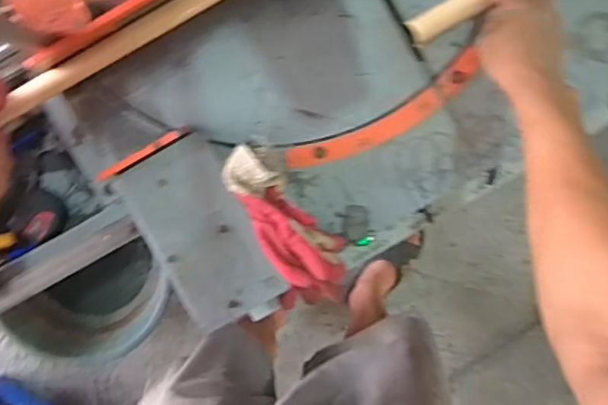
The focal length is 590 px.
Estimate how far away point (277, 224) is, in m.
0.62
